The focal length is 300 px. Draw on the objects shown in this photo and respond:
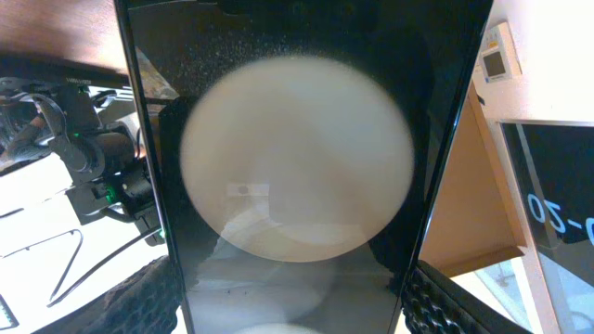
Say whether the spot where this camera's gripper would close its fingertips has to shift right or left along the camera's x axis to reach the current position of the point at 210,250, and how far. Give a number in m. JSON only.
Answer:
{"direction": "left", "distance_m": 0.023}

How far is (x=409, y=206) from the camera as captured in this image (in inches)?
3.08

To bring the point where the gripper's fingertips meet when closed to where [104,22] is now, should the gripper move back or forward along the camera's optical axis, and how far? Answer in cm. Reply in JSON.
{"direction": "forward", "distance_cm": 26.1}

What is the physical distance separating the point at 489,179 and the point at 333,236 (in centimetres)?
101.8

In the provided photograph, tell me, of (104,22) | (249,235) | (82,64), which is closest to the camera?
(249,235)

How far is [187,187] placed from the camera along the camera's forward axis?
0.075 metres

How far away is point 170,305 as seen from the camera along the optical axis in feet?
0.284

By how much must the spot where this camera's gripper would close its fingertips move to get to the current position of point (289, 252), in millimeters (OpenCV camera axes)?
(-1, -10, -12)

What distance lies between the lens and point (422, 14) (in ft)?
0.194

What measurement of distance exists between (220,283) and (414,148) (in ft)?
0.218

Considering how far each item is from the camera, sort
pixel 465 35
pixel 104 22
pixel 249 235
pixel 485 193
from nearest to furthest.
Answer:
pixel 465 35, pixel 249 235, pixel 104 22, pixel 485 193

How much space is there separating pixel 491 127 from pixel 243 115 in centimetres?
104.0

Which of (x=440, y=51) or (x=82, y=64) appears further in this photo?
(x=82, y=64)

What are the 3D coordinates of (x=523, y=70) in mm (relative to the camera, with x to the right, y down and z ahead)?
(484, -207, 638)

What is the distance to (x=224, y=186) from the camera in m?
0.075

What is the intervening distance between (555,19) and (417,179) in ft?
2.144

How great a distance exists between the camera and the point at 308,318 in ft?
0.318

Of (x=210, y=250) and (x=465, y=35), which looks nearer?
(x=465, y=35)

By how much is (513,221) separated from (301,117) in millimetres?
1111

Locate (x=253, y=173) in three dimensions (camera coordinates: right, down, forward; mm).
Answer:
(-11, 2, 73)

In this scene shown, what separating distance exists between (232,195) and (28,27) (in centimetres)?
39.2

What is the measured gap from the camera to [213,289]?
9.0cm

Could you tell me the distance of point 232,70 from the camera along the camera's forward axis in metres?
0.065

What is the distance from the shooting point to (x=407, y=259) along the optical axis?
8.7 centimetres

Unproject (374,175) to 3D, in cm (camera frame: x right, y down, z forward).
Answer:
(1.9, 0.2, 7.4)

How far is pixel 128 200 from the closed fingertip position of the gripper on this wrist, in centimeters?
41.5

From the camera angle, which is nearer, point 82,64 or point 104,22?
point 104,22
